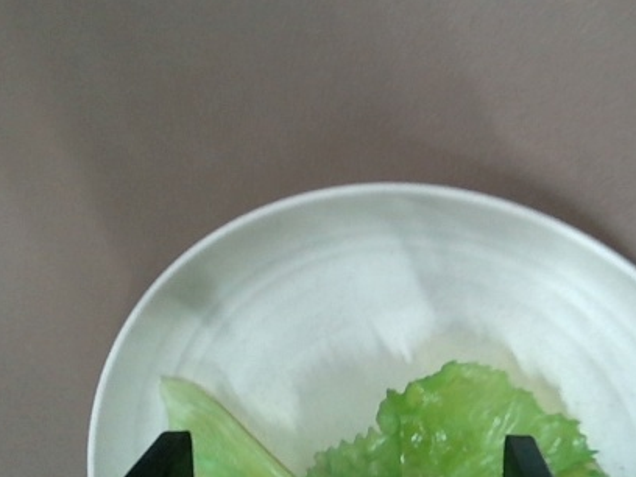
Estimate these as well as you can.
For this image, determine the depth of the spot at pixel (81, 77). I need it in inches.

9.4 inches

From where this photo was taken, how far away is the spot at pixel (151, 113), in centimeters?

23.0 centimeters

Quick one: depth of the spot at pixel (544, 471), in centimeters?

12.7 centimeters

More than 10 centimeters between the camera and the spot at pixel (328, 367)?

yes

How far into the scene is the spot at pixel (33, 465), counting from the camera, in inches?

10.8 inches

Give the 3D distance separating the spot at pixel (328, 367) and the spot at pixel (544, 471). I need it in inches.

3.9 inches

